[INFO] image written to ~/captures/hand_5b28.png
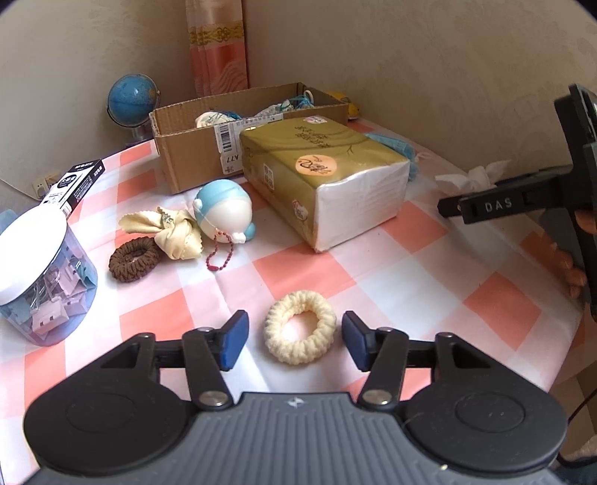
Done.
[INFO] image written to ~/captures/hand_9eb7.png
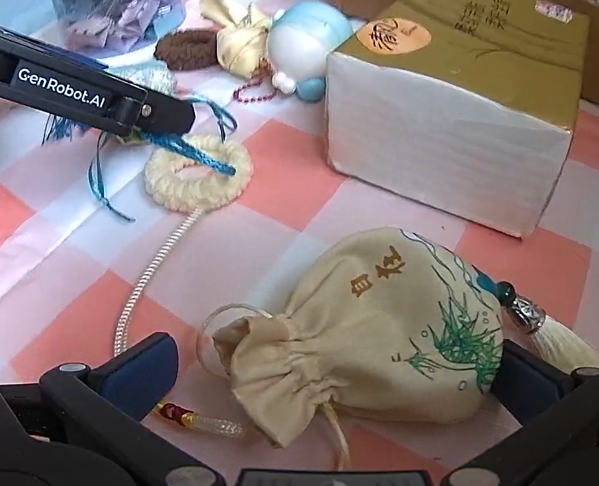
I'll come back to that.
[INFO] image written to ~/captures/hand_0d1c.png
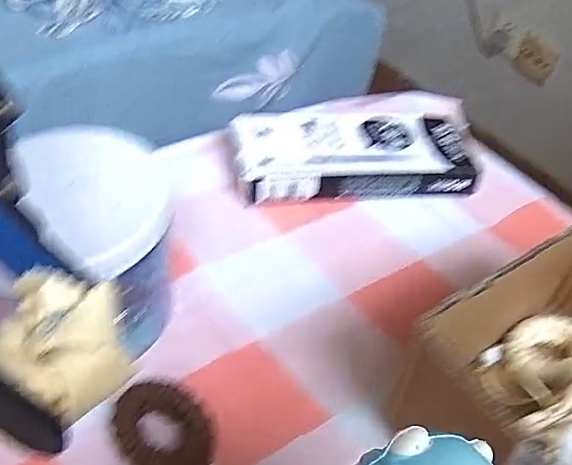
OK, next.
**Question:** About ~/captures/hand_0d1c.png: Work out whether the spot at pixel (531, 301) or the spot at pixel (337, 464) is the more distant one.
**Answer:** the spot at pixel (531, 301)

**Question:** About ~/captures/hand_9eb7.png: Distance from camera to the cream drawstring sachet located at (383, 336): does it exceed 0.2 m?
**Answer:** no

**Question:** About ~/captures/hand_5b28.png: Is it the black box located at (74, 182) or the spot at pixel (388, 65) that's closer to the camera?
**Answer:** the black box located at (74, 182)

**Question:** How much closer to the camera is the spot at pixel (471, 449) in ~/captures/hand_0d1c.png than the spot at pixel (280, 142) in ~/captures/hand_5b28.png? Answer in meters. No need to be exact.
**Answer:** 0.09 m

